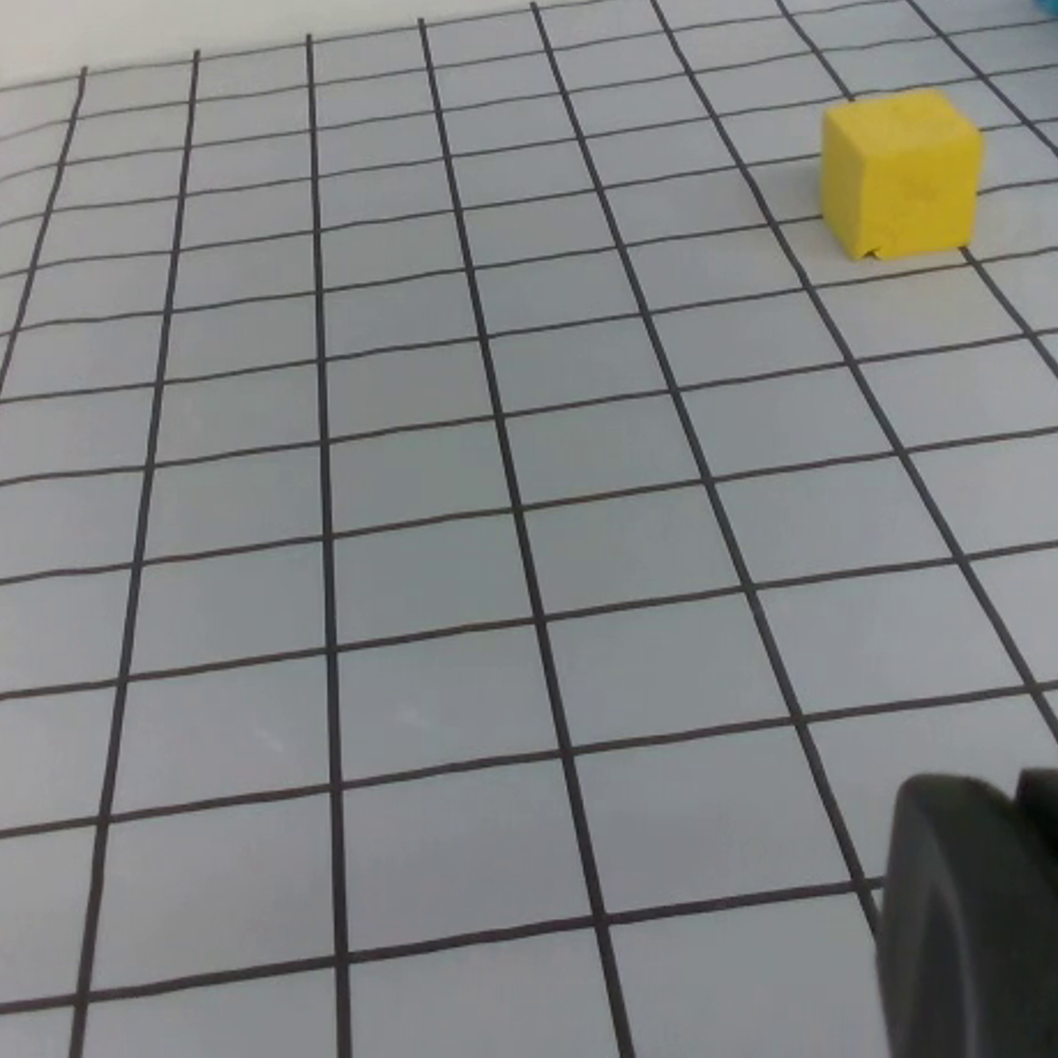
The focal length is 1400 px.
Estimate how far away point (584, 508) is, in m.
0.350
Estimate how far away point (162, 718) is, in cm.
30.9
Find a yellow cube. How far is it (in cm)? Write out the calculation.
Location: (900, 169)
Edges: (902, 93), (902, 257)
Span in pixels = 257 - 93 = 164 px
Actual span: about 4.9 cm
Distance = focal length * actual span / span in pixels = 1400 * 4.9 / 164 = 41.8 cm
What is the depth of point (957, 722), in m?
0.287
